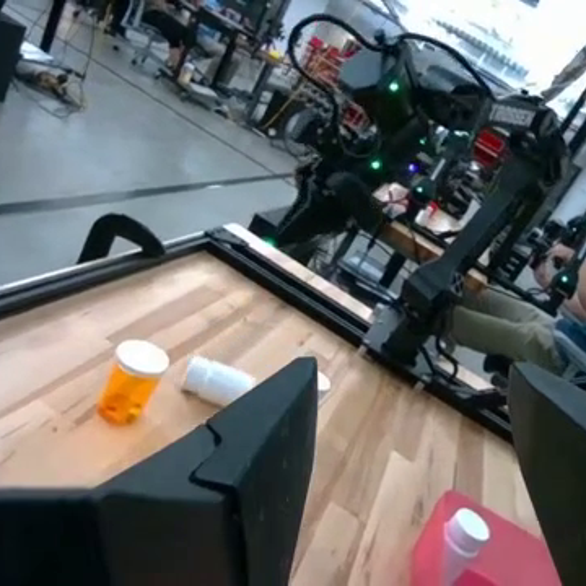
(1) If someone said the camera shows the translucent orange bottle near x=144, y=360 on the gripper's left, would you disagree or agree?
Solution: agree
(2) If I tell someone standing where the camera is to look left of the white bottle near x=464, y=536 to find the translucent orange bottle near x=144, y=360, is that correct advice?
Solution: yes
